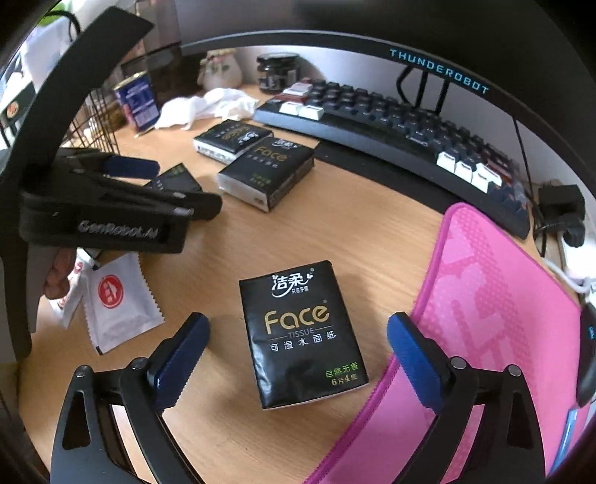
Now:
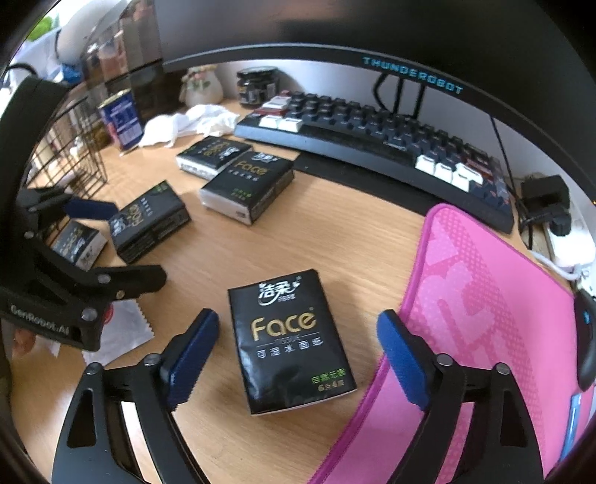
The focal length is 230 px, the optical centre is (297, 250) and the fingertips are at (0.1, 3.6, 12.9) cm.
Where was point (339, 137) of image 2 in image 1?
[361, 128]
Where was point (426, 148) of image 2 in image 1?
[448, 145]
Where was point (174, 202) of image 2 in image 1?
[190, 185]
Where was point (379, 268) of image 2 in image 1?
[395, 263]
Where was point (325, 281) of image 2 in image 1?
[340, 274]
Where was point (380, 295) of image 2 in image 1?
[395, 291]
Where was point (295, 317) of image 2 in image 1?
[309, 310]
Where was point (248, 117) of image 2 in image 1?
[268, 102]
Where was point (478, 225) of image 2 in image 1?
[495, 228]
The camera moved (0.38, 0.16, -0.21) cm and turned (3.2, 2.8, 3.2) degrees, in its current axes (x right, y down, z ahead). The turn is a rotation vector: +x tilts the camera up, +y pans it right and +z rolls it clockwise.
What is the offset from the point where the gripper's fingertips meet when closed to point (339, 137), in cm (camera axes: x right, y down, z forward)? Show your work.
Match in image 1: (361, 128)
Lens distortion: too large to triangulate
Depth ≈ 19.4 cm
Right of the camera ≈ 4.0 cm
Down from the camera ≈ -10.5 cm
From the fingertips = (right, down, depth) - fingertips = (4.0, -10.5, 19.4) - (0.1, 3.6, 12.9) = (3.9, -14.1, 6.5) cm
Would closing now pinch that exact spot? no
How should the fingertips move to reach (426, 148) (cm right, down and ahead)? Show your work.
Match in image 1: (448, 145)
Lens distortion: too large to triangulate
Depth ≈ 18.5 cm
Right of the camera ≈ 12.8 cm
Down from the camera ≈ -10.1 cm
From the fingertips = (right, down, depth) - fingertips = (12.8, -10.1, 18.5) - (0.1, 3.6, 12.9) = (12.7, -13.7, 5.6) cm
Would closing now pinch that exact spot? no
